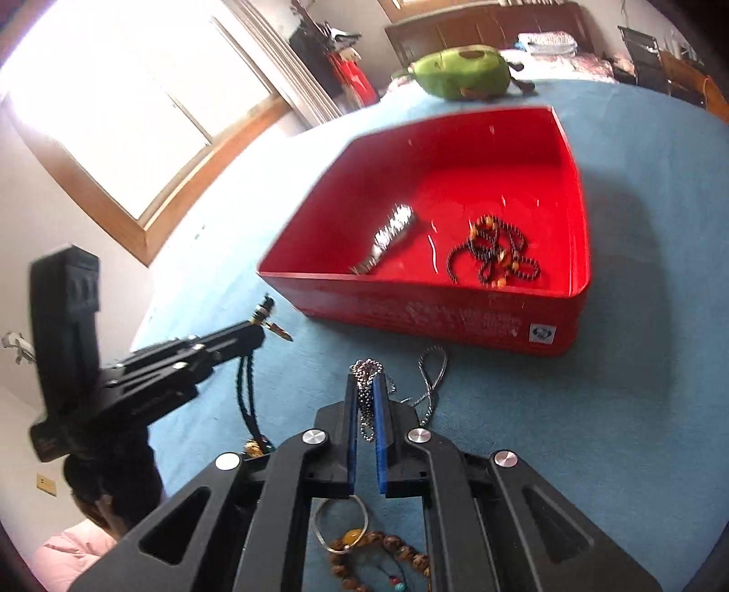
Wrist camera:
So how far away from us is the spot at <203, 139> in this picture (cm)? About 125.5 centimetres from the camera.
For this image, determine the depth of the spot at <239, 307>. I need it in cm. 33.9 centimetres or so.
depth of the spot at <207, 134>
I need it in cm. 125.2 centimetres from the camera.
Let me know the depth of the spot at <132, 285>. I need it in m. That's 1.017 metres.
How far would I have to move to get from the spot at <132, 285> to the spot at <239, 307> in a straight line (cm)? Roughly 118.9 centimetres.
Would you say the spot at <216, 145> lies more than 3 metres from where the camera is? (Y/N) N
